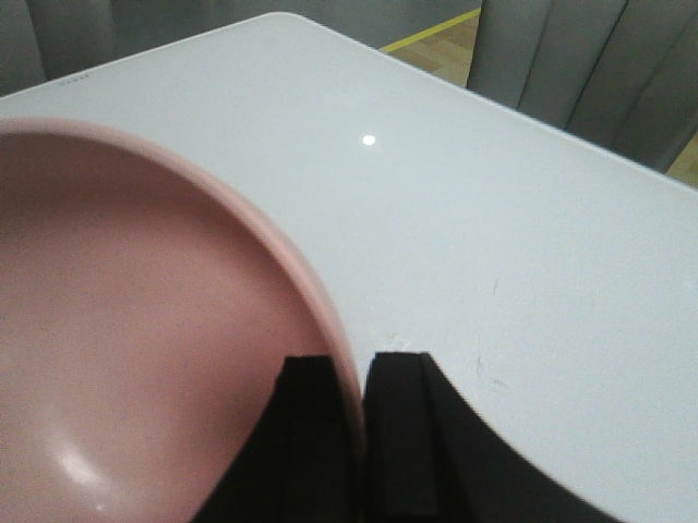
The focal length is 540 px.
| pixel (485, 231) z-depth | 563 millimetres. |
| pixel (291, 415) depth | 89 millimetres. |
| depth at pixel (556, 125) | 1173 millimetres. |
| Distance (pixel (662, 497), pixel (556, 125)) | 942 millimetres. |
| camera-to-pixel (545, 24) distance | 1078 millimetres. |
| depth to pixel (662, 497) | 374 millimetres. |
